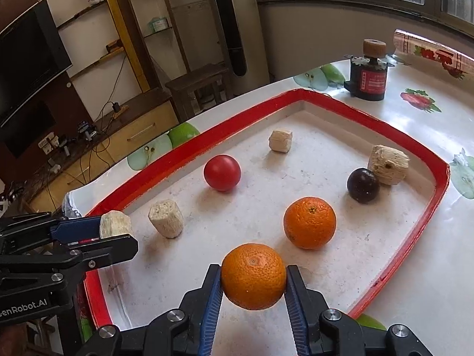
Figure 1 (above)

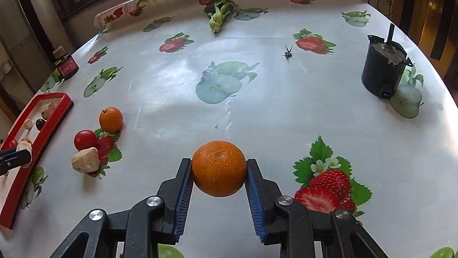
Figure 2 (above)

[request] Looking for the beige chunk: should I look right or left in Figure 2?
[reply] left
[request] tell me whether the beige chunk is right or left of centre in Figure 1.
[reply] right
